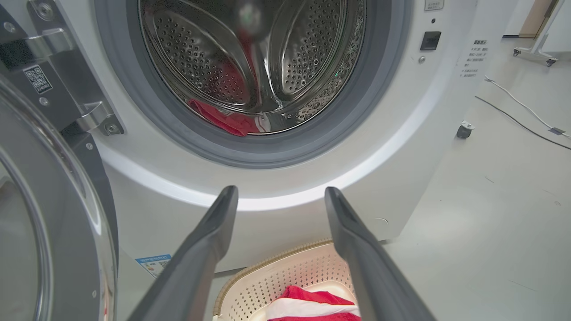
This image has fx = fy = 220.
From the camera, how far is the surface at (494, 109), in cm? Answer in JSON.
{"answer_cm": 103}
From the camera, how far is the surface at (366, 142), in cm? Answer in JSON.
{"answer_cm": 32}
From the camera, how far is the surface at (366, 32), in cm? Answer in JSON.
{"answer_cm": 25}
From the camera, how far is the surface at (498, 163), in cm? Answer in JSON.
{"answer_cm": 78}
